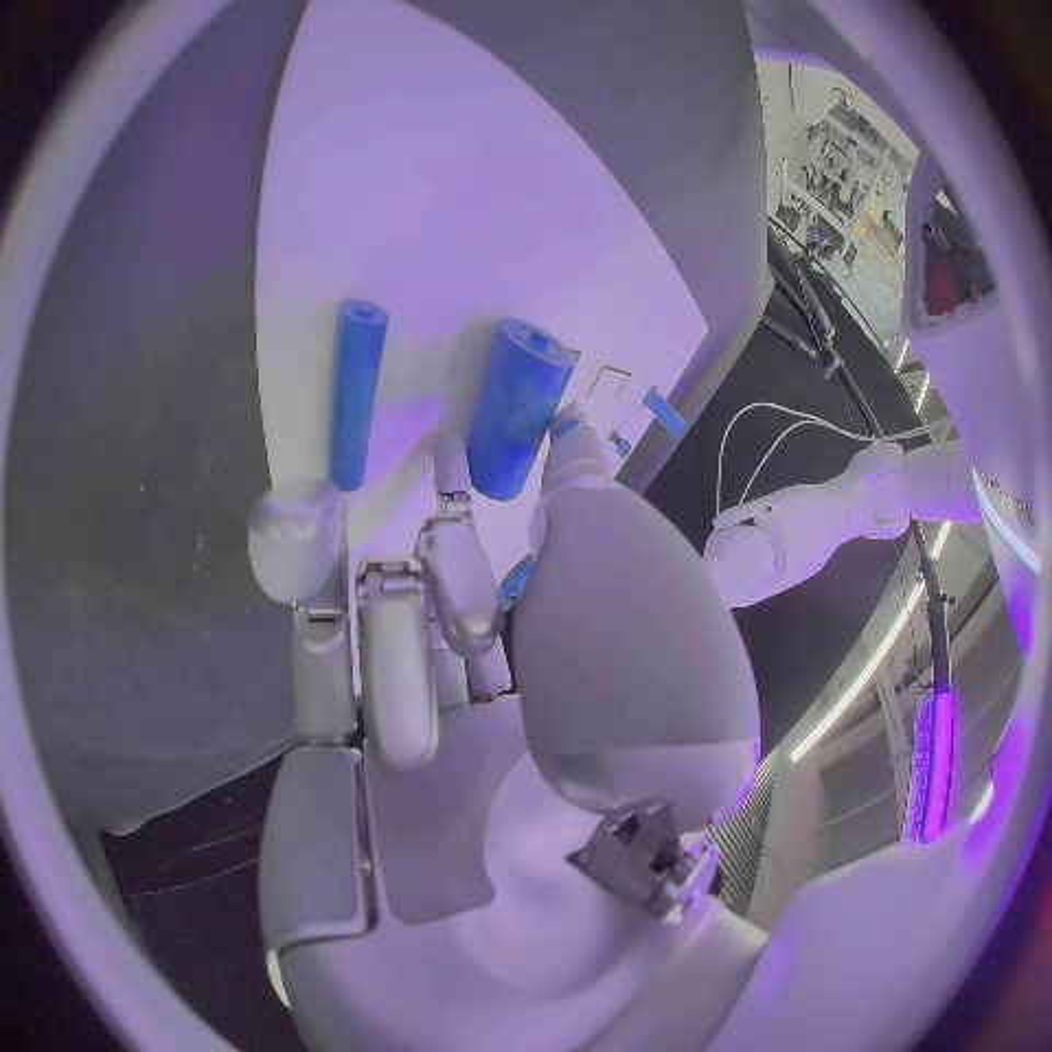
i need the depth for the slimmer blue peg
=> 2.9 inches
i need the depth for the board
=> 2.8 inches
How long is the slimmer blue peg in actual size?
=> 2.0 inches
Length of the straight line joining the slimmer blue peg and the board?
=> 2.4 inches
